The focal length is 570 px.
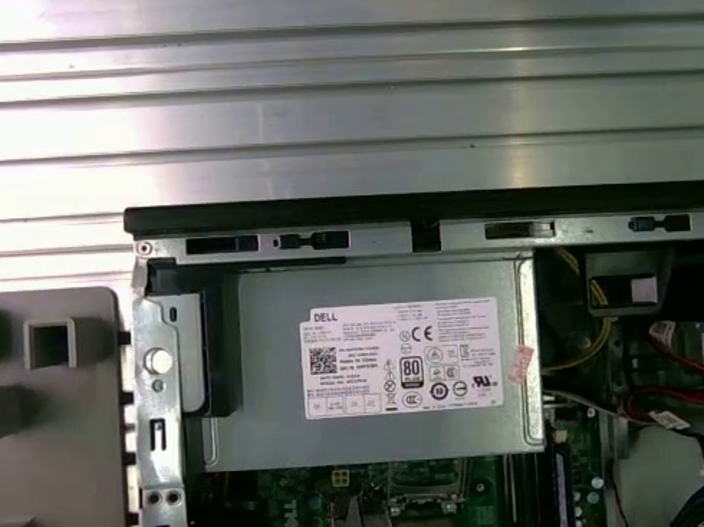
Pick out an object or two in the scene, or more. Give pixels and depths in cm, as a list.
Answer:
- labelled box (369,366): 21.9 cm

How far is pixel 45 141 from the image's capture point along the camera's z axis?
14.81 inches

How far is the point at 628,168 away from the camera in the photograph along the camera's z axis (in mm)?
401

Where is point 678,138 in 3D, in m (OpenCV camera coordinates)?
(0.226, -0.086, 0.405)

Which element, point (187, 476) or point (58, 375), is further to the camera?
point (58, 375)

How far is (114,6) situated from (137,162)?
11.0cm

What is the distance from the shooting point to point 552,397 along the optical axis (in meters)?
0.368

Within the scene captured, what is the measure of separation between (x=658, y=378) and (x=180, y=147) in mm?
350

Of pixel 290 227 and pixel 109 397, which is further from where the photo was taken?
pixel 109 397

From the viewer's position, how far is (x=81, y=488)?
35.1cm

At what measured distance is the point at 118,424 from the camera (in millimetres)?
358

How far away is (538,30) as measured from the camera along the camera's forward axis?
406 millimetres

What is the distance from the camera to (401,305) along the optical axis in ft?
0.728

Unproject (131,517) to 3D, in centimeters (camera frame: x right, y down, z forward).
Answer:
(-14.5, 16.7, 35.7)

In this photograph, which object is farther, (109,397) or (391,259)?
(109,397)

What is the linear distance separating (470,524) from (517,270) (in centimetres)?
20.8

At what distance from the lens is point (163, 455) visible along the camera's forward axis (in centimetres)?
19.8

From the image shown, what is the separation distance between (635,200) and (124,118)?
31.6 centimetres
